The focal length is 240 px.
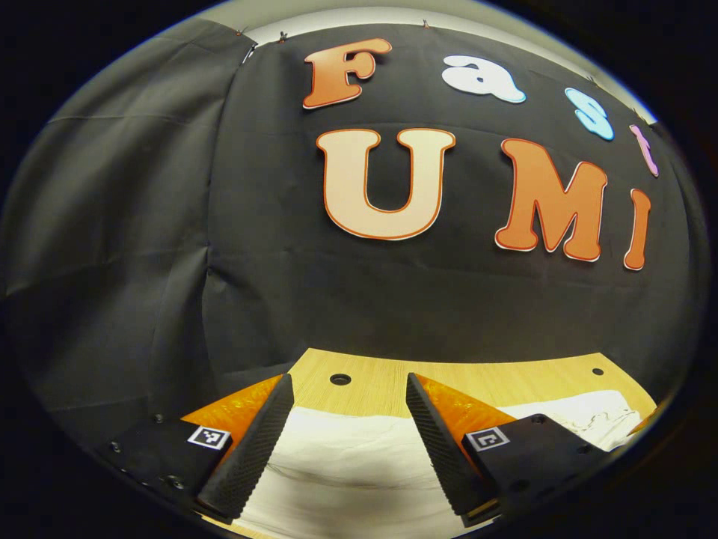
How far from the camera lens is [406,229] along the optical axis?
59.7 cm

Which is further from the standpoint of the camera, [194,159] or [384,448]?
[194,159]

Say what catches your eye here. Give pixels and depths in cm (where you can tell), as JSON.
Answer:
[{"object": "trousers", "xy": [351, 464]}, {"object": "black booth wall", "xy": [396, 299], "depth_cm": 64.9}]

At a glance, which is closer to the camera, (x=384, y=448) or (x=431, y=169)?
(x=384, y=448)

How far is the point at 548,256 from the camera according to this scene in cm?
50.9

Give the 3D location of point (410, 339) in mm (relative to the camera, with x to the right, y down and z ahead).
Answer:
(151, 231, 662)

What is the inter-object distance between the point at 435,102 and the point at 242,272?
796 millimetres

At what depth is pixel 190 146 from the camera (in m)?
0.479

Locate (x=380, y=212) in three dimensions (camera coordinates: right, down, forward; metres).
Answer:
(0.056, -0.166, 0.604)

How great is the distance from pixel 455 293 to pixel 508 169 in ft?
1.357

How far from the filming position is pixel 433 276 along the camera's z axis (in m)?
0.616

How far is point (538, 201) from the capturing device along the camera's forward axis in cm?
48.2

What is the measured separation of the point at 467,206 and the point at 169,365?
0.940m

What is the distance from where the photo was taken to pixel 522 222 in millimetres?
509

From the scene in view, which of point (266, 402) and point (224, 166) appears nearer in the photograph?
point (266, 402)

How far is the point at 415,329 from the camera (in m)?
0.654

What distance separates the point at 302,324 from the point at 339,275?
0.217 meters

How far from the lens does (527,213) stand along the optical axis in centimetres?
49.9
